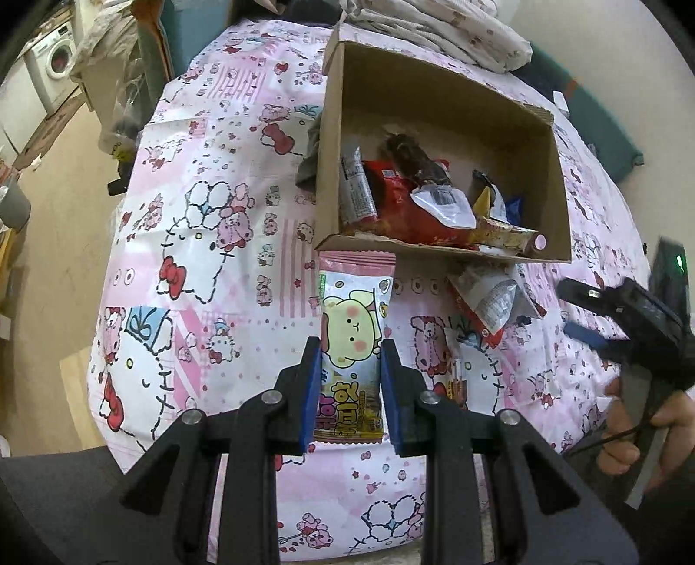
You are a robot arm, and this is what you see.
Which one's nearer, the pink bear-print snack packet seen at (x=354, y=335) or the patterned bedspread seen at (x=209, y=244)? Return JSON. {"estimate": "pink bear-print snack packet"}
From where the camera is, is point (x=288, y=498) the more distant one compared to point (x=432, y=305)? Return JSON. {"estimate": false}
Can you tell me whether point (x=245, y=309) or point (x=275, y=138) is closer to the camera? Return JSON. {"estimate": "point (x=245, y=309)"}
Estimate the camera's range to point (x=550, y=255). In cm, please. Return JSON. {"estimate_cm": 26.7}
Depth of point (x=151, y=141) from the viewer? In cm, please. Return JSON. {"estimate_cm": 27.4}
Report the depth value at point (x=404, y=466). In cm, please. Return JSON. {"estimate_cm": 19.5}
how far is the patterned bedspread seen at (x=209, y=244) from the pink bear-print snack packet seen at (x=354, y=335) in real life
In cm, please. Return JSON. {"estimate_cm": 19.5}
